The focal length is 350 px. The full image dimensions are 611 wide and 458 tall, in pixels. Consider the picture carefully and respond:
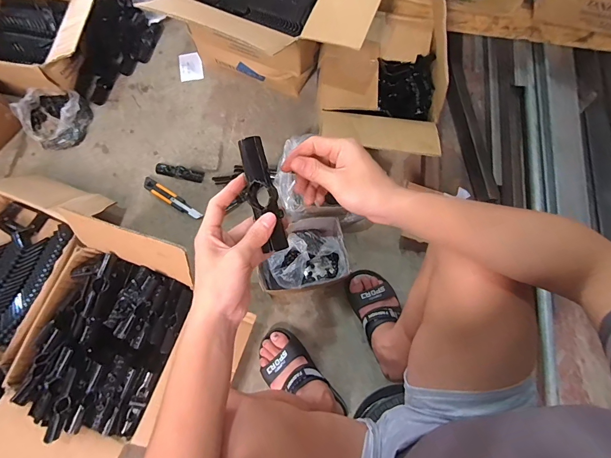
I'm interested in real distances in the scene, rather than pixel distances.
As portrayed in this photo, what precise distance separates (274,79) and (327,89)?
0.534 ft

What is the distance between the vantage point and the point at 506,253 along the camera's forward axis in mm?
383

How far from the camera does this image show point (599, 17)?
0.773m

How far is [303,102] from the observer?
0.994m

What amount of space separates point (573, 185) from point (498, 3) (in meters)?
0.471

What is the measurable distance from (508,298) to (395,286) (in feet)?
1.376

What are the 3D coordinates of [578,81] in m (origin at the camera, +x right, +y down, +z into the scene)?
(0.715, -0.386, 0.909)

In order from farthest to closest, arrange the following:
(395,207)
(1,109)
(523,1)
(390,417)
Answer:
(1,109) > (523,1) > (390,417) > (395,207)

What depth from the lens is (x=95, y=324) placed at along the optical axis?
27.40 inches

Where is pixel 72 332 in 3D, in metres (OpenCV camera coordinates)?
(-0.473, 0.211, 0.705)

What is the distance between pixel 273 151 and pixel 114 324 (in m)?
0.563

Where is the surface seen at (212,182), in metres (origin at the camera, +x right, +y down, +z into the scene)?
(-0.249, -0.125, 0.932)

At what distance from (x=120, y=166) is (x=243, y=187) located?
0.713 metres

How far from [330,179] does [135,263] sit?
0.521 meters

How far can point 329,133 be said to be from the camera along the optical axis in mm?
748

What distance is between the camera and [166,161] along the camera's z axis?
0.949 m

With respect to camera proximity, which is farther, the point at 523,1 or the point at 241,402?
the point at 523,1

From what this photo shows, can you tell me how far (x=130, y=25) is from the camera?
101.7 centimetres

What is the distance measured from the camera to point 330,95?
0.847 metres

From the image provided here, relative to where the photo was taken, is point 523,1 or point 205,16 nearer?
point 205,16

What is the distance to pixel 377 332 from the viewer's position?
2.476 feet

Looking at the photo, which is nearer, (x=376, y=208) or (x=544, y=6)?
(x=376, y=208)

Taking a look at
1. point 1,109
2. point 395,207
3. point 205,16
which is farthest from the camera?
point 1,109
